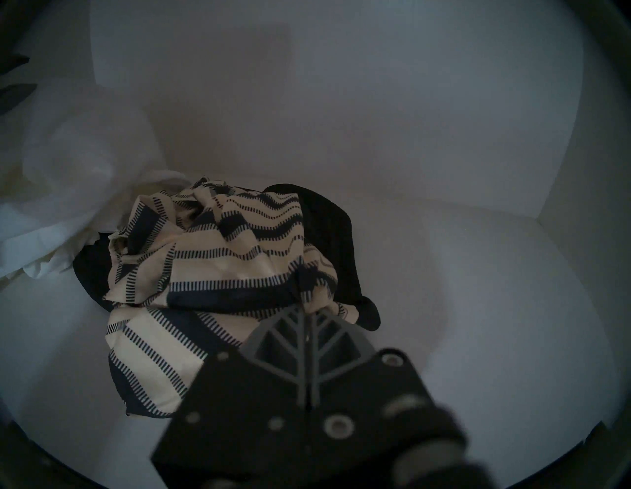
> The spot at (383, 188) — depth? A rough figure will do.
Approximately 17 inches.
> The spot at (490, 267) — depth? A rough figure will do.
Approximately 11 inches.
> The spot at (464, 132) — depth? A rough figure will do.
Approximately 14 inches.
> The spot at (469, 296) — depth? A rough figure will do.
Approximately 10 inches.
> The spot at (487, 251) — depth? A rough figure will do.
Approximately 12 inches.
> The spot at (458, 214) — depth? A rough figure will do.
Approximately 15 inches.
